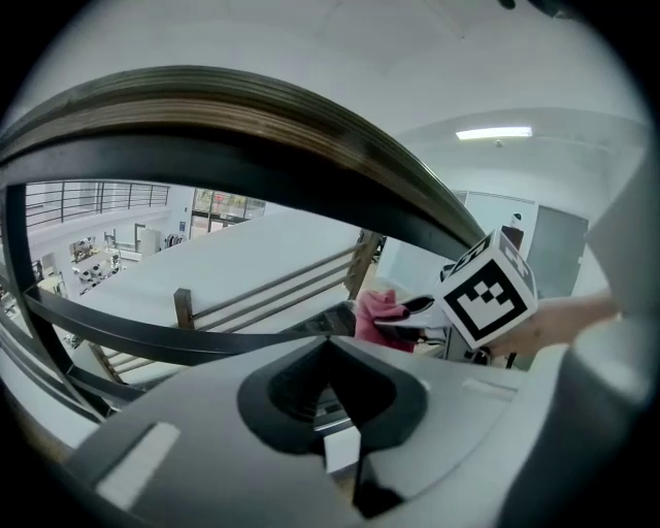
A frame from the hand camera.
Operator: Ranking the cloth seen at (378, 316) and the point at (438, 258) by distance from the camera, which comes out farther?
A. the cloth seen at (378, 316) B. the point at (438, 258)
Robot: B. the point at (438, 258)
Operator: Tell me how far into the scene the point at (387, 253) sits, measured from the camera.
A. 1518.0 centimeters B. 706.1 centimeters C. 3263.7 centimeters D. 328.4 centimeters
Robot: D. 328.4 centimeters
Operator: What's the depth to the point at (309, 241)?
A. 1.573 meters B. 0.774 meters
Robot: A. 1.573 meters
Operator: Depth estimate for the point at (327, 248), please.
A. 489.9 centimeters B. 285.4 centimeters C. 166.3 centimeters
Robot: C. 166.3 centimeters
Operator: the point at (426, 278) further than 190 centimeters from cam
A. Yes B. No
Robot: A. Yes
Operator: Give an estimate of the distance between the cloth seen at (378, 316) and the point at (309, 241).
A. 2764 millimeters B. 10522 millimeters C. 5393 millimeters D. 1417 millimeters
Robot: D. 1417 millimeters
